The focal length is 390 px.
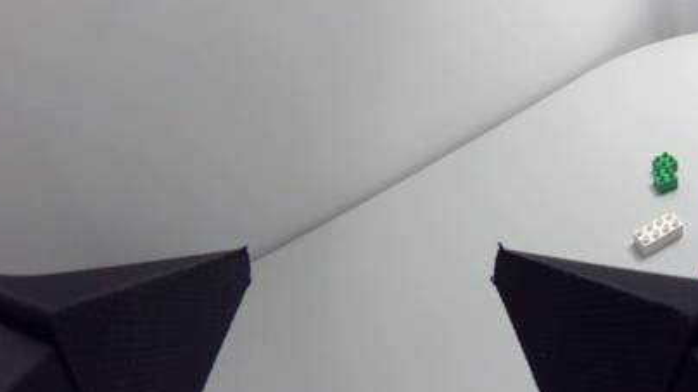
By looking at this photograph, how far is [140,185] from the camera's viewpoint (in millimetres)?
774

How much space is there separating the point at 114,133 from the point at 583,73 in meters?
1.136

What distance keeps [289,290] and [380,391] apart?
0.323m

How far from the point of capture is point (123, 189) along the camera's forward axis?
30.31 inches

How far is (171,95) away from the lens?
71.5cm

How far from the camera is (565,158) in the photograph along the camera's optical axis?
621 mm

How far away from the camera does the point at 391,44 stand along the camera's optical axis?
0.754 m

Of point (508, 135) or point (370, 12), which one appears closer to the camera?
point (370, 12)

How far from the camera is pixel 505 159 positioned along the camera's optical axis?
0.722 meters

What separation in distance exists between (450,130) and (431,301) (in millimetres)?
457

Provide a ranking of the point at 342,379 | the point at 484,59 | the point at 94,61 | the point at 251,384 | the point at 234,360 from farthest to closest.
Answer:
the point at 484,59, the point at 94,61, the point at 234,360, the point at 251,384, the point at 342,379

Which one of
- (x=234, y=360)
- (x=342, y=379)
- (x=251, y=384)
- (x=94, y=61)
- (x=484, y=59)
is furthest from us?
(x=484, y=59)

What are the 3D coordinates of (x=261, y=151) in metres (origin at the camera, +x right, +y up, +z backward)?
(-0.181, 0.091, -0.796)

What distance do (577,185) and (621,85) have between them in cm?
37.3

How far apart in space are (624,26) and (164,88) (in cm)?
117.9

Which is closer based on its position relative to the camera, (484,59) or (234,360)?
(234,360)

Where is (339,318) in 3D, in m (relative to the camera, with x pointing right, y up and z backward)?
(-0.016, -0.188, -0.583)

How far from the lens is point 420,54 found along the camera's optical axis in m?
0.774

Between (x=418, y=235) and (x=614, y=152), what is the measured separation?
37.2 centimetres

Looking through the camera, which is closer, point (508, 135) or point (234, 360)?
point (234, 360)

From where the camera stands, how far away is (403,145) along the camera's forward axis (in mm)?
847

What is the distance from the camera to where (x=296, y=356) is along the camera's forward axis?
0.553m

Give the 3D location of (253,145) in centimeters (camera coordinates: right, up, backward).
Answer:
(-19.8, 10.1, -78.9)
